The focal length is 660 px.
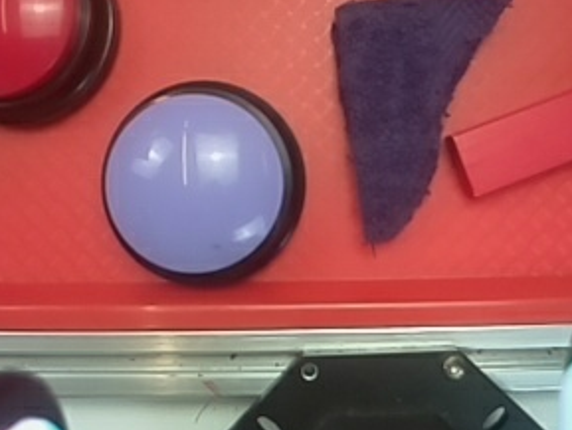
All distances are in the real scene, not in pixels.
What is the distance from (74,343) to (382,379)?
0.135 m

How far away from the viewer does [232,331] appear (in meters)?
0.287

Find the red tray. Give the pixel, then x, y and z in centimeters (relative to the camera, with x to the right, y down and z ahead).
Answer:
(319, 286), at (1.5, 3.1, 28.9)

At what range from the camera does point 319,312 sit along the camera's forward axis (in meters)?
0.280

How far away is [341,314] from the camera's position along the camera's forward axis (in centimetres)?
28.0

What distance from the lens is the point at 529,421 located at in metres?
0.263

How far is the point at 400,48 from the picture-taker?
10.70 inches

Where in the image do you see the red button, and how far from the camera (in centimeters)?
[4, 12], 26.2 centimeters

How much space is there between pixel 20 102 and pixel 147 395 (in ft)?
0.452

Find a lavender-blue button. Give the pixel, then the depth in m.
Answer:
[198,175], 0.260 m

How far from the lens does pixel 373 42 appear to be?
0.273m

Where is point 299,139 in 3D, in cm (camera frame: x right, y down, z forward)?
(0.6, -3.3, 29.0)

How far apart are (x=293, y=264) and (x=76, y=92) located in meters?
0.121

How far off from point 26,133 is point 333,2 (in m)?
0.149

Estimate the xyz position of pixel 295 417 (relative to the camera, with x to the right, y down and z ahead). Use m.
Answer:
(0.004, 0.083, 0.273)

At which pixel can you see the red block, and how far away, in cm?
[559, 133], 27.3 cm

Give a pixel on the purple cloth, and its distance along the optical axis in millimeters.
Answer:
[406,96], 271 millimeters

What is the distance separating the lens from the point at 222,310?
0.281 metres

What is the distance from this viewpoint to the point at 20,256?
296 millimetres
